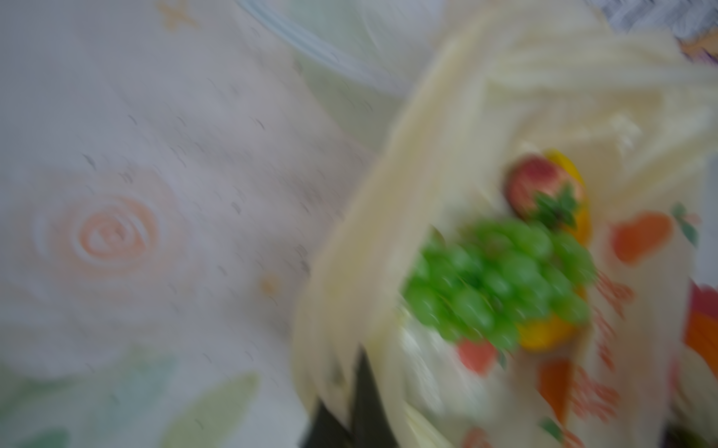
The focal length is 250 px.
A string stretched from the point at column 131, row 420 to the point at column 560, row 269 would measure 26.0 centimetres.
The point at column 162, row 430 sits 12.4 centimetres from the camera.
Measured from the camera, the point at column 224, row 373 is 13.7 centimetres away.
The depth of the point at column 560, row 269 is 17.1 centimetres.
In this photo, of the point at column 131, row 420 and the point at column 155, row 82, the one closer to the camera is the point at column 131, row 420.
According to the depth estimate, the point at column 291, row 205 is 16.6 centimetres from the camera.
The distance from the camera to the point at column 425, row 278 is 15.9 centimetres.
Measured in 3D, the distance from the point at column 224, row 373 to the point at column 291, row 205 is 9.6 centimetres.
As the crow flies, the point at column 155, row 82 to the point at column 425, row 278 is 19.8 centimetres.
